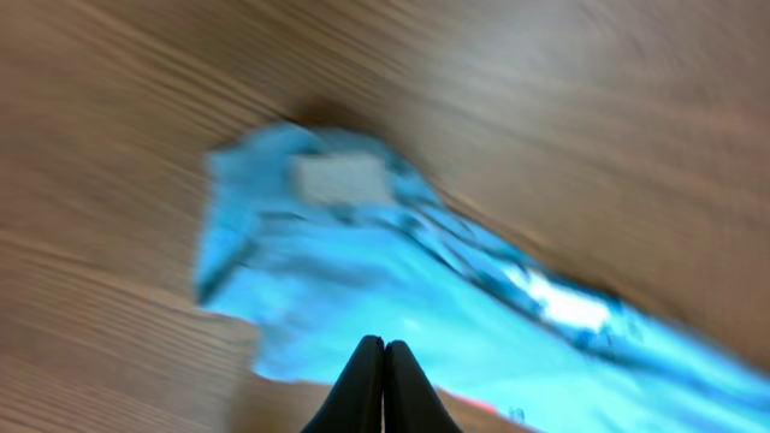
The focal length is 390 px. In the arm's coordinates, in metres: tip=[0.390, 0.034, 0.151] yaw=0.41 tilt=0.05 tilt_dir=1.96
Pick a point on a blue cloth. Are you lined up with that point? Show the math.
Blue cloth: at (332, 274)
Spot straight below the gripper: (385, 181)
Gap right in the image ~ -0.036 m
Gap up in the image ~ -0.073 m
Image right, in the arm's axes = (cos(yaw), sin(yaw)) = (cos(0.41), sin(0.41)) = (0.917, 0.399)
Image up, in the arm's axes = (-sin(yaw), cos(yaw)) = (-0.399, 0.917)
Move = gap right * image right + gap up * image up = -0.036 * (0.917, 0.399) + (-0.073) * (-0.399, 0.917) = (-0.004, -0.081) m
Target = tip + move = (0.390, 0.034) + (-0.004, -0.081) = (0.386, -0.047) m
Distance to move = sqrt((-0.004)**2 + (-0.081)**2) = 0.081 m
Lined up (within 0.02 m)? 0.081 >= 0.02, so no
